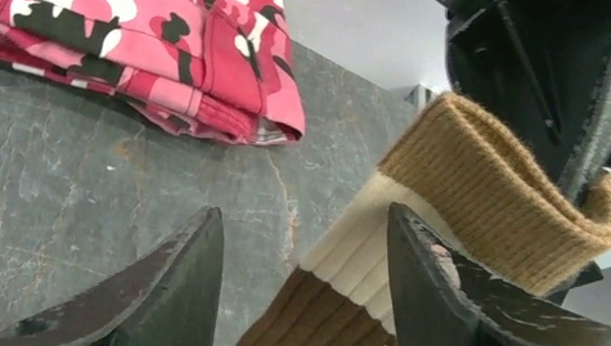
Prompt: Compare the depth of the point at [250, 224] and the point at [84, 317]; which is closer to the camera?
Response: the point at [84, 317]

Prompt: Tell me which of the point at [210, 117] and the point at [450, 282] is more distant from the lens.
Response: the point at [210, 117]

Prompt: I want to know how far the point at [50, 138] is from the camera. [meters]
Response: 0.407 metres

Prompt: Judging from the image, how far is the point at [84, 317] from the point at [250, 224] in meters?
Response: 0.369 metres

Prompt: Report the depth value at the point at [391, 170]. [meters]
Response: 0.144 metres

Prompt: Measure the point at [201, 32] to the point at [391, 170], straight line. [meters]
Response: 0.367 metres

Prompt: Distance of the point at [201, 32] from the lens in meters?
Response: 0.472 metres

